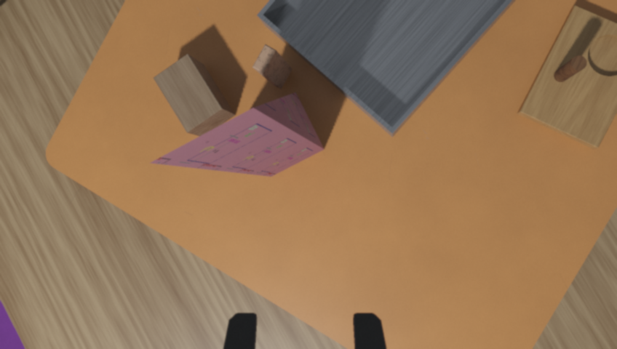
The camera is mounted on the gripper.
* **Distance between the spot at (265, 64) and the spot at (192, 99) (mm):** 64
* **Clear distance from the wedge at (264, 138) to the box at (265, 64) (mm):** 7
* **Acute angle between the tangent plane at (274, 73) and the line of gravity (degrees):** 0
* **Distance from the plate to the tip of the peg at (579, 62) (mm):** 38
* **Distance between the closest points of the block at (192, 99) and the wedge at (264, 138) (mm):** 7
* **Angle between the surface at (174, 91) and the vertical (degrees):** 90
